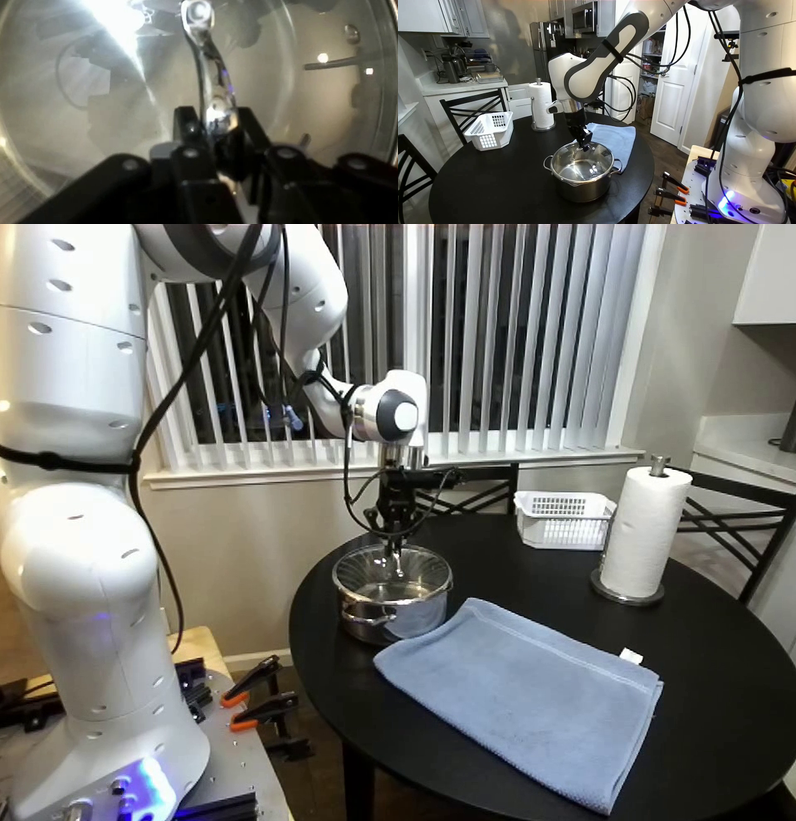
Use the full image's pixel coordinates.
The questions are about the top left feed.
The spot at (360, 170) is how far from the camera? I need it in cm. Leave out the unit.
12.7

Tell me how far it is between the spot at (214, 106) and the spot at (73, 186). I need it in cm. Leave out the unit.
6.8

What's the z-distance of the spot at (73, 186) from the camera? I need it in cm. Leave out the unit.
10.8

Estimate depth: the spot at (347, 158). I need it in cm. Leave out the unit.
13.4

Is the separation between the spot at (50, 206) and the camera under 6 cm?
No

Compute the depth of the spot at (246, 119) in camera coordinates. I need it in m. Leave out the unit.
0.162

